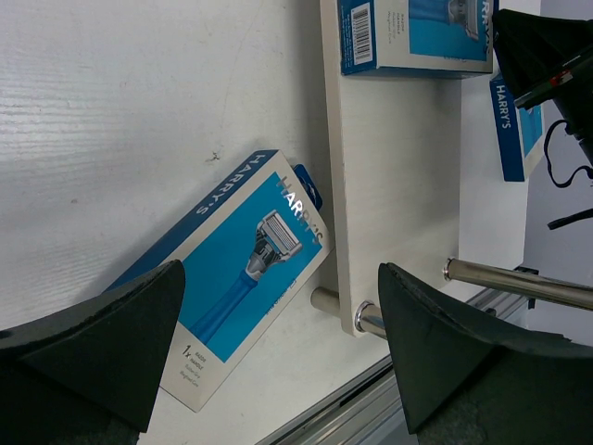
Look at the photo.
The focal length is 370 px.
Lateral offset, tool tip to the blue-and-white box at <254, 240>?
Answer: From here, 28mm to the left.
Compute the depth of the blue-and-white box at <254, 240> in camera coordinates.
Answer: Roughly 290mm.
